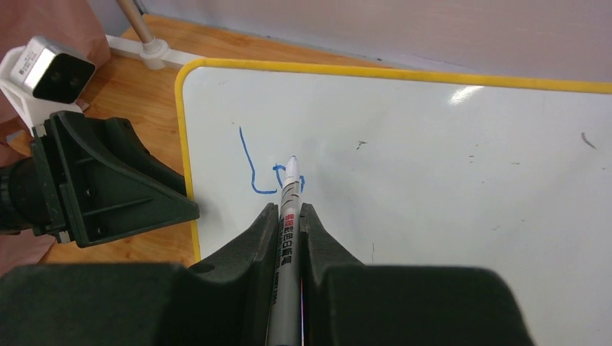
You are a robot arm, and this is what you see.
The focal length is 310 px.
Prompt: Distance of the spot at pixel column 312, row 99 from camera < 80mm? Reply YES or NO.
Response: NO

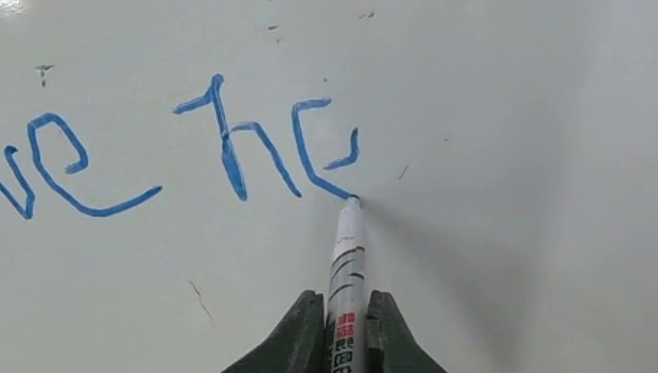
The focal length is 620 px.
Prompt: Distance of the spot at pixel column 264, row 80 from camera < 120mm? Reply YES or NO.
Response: NO

